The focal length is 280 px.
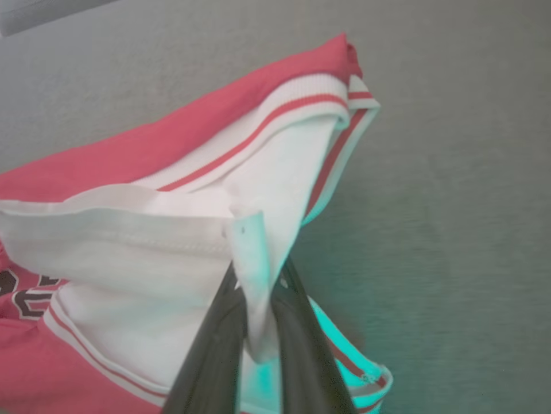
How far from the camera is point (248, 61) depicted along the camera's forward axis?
0.220 meters

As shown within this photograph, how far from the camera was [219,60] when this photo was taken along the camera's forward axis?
0.224 meters

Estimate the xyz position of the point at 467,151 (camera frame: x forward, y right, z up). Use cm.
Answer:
(17.0, 11.0, 3.2)

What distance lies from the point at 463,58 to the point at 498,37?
0.035 m

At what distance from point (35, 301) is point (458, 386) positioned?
0.739 ft

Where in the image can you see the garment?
[119, 173]

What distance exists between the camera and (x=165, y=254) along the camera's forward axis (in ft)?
0.348

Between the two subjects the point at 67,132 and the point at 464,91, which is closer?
the point at 464,91

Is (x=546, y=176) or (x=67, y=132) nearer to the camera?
(x=546, y=176)

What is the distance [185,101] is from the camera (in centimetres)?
20.9

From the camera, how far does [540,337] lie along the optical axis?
128 mm

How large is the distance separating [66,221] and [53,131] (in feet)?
0.534

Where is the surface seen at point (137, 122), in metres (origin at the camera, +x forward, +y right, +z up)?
(0.206, -0.101, 0.062)

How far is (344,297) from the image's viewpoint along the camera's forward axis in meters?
0.146

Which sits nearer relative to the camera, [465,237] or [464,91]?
[465,237]

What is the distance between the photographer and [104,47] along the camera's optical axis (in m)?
0.259

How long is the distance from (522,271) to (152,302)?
17.6 centimetres

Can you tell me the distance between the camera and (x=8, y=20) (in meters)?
0.456
